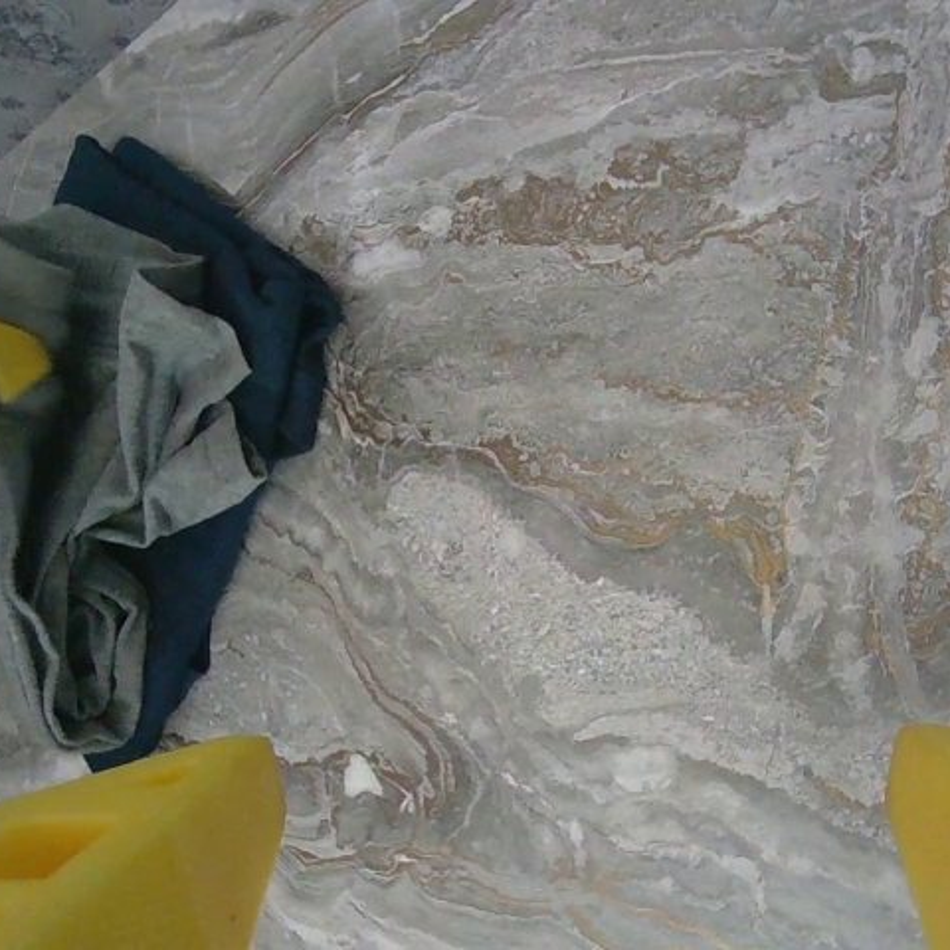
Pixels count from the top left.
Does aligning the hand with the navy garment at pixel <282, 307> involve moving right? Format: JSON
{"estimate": false}

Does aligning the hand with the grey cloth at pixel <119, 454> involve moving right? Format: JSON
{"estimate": false}

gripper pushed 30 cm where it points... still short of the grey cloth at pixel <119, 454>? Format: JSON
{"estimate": false}

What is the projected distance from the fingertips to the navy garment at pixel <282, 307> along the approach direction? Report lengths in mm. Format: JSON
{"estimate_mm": 257}

